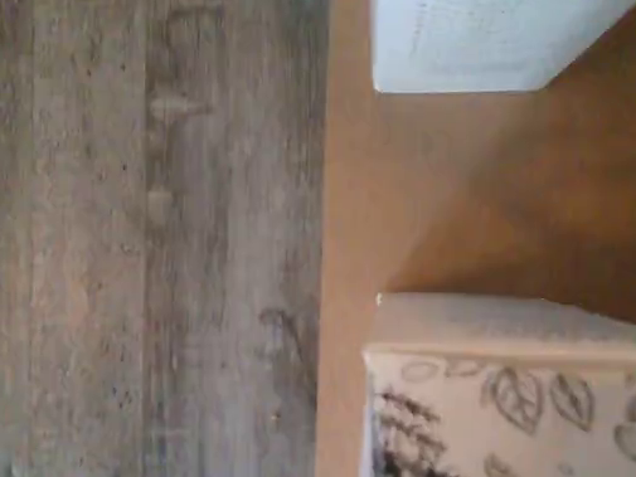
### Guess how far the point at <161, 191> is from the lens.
About 37.8 centimeters.

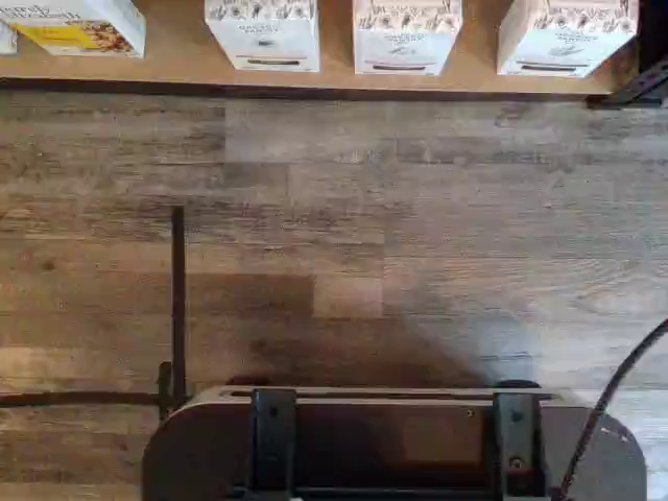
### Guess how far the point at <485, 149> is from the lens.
About 96.0 centimeters.

